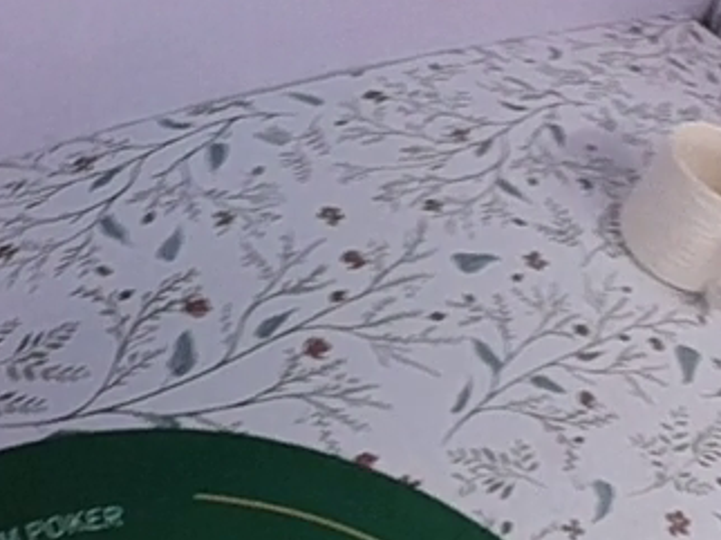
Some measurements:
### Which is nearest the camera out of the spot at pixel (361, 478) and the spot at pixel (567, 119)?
the spot at pixel (361, 478)

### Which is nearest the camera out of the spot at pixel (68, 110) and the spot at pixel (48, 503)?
the spot at pixel (48, 503)

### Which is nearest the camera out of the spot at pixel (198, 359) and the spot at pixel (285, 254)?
the spot at pixel (198, 359)

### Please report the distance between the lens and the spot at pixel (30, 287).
421 mm

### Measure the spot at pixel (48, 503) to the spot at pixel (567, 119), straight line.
503 mm

